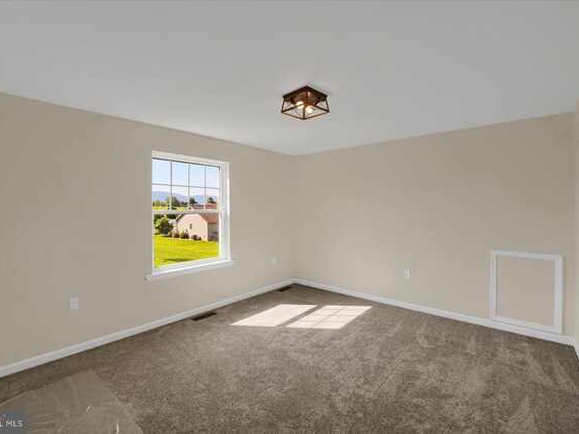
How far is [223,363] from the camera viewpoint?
267 centimetres

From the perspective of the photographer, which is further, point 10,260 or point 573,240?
point 573,240

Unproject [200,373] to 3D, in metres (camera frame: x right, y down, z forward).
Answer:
(-0.77, 1.35, 2.51)

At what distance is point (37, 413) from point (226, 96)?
276cm

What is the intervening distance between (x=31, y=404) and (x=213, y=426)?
1395 mm

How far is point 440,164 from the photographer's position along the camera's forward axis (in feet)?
12.6

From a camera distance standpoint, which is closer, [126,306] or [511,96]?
[511,96]

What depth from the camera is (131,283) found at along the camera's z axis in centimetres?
326

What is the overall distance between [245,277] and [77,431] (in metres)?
2.85

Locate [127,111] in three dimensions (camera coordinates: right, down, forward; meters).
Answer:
(-1.64, -1.07, 2.91)

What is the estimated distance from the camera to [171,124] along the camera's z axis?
3389 mm

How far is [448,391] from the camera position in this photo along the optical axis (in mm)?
2296

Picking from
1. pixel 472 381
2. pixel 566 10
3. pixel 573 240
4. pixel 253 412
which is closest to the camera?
pixel 566 10

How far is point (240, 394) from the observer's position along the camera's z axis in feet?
7.31

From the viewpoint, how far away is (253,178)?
4.70 m

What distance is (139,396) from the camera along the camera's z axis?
2.19 m

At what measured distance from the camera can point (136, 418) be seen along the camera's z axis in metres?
1.97

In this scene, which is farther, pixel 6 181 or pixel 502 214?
pixel 502 214

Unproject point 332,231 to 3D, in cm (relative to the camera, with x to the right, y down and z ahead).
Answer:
(71, 24, 496)

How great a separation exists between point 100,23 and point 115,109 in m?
1.49

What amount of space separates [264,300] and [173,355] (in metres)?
1.83

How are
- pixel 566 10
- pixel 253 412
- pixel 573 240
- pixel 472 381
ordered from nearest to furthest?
1. pixel 566 10
2. pixel 253 412
3. pixel 472 381
4. pixel 573 240

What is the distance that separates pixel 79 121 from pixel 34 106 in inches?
13.9
